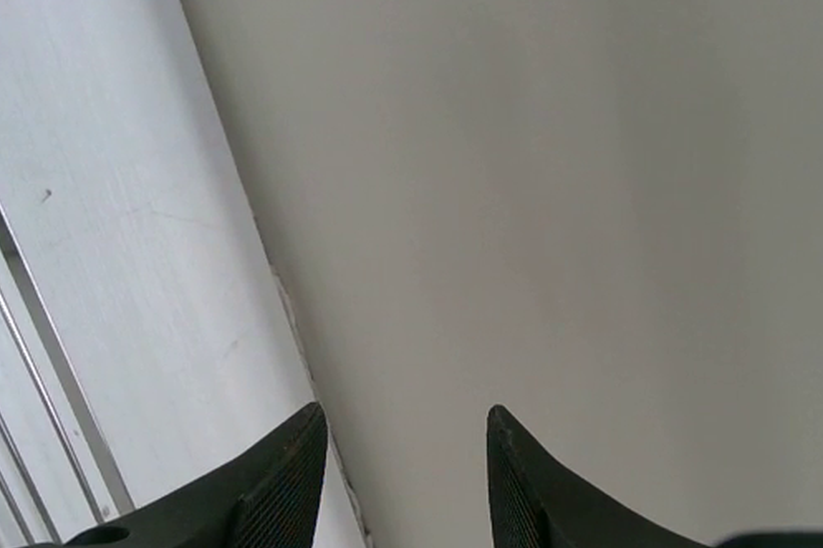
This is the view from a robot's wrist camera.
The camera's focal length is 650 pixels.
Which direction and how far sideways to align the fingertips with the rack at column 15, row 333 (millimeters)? 243 millimeters left.
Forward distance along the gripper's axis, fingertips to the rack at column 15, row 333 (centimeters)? Something like 16.4 centimeters.
